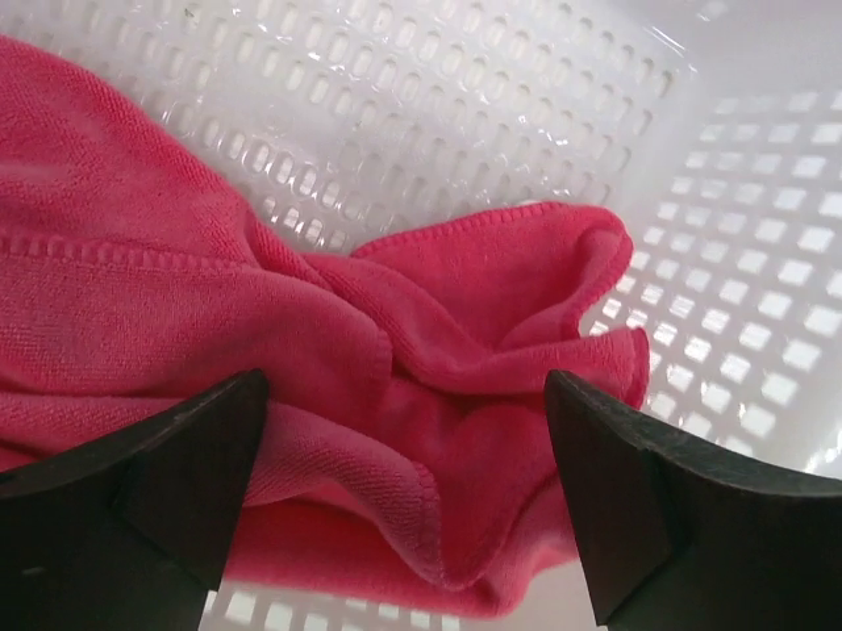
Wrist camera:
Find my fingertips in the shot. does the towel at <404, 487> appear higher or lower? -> The towel at <404, 487> is lower in the shot.
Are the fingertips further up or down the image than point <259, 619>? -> In the image, the fingertips appear further up.
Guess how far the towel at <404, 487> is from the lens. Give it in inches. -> Looks like 5.1 inches.
